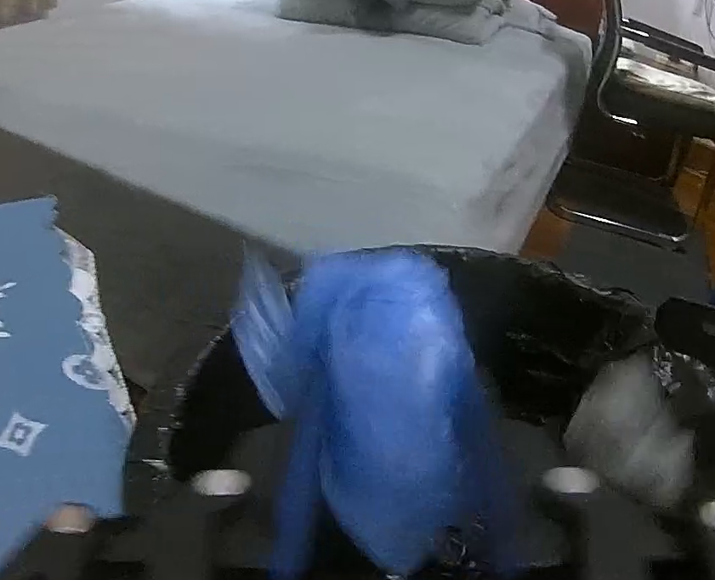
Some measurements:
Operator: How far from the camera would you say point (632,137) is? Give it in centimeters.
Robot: 173.2 centimeters.
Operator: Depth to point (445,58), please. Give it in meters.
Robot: 1.137 meters.
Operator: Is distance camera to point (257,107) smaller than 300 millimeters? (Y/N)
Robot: N.
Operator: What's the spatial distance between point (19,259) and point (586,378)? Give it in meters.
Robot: 0.427 meters.
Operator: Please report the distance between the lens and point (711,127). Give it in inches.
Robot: 47.1 inches.
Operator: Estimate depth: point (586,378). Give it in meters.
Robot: 0.332 meters.
